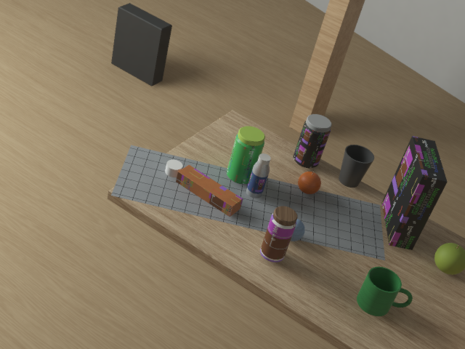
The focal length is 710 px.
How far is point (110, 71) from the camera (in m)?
3.377
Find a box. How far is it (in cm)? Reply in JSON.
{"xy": [413, 193], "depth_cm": 170.5}
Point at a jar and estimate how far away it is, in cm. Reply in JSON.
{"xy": [245, 154], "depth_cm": 180.7}
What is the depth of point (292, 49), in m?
3.977
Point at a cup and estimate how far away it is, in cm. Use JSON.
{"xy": [354, 165], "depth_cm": 191.0}
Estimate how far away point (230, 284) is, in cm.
245.7
